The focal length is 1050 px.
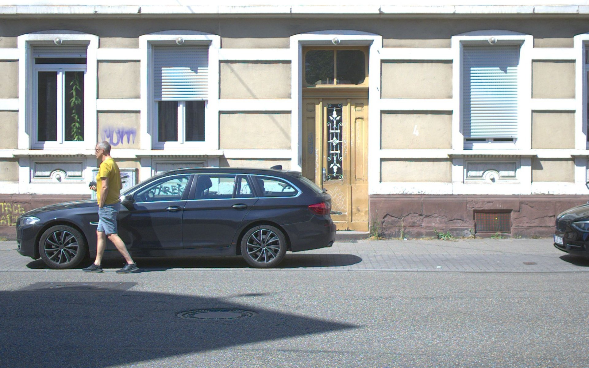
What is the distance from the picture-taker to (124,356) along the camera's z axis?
8.16 metres

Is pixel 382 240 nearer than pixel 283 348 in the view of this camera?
No

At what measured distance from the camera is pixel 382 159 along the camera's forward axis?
20205 millimetres

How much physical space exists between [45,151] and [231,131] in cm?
361

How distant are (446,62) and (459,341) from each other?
12.1m

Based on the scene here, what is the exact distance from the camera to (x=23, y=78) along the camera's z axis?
66.7 ft

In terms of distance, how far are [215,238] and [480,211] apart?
6567 mm

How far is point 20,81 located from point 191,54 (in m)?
3.35

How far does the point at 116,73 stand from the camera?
20281 millimetres

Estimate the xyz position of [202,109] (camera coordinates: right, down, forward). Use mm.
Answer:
(-2118, -1650, 24764)

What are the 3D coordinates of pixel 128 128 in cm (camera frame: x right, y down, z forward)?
(-318, -100, 2030)

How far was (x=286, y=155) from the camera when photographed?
2023 cm

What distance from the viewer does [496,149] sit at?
66.9 feet

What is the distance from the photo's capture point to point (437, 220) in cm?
2007

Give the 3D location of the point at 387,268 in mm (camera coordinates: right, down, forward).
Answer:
(1417, 1305, 15675)

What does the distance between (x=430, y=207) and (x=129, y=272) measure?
7.29m

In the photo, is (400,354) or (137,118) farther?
(137,118)

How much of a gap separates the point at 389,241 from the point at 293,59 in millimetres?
3899

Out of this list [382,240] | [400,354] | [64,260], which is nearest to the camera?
[400,354]

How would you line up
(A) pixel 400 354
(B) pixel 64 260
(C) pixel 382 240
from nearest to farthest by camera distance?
(A) pixel 400 354 < (B) pixel 64 260 < (C) pixel 382 240

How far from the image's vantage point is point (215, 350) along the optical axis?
8.32 m

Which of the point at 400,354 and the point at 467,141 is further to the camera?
the point at 467,141

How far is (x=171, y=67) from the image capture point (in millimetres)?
20457
